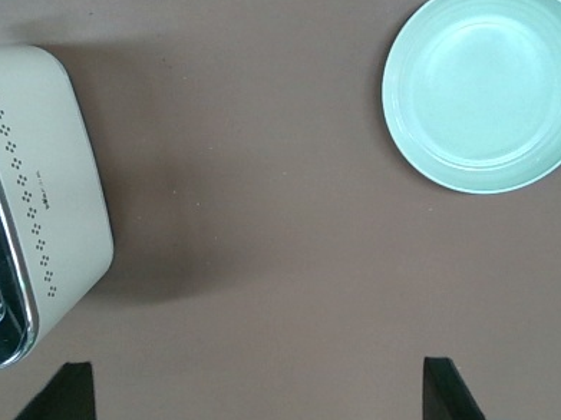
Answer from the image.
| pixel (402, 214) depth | 22.1 inches. |
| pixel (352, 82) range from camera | 20.7 inches. |
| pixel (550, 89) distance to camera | 20.0 inches. |
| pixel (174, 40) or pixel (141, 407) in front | Pixel (174, 40). |
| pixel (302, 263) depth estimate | 23.0 inches. |
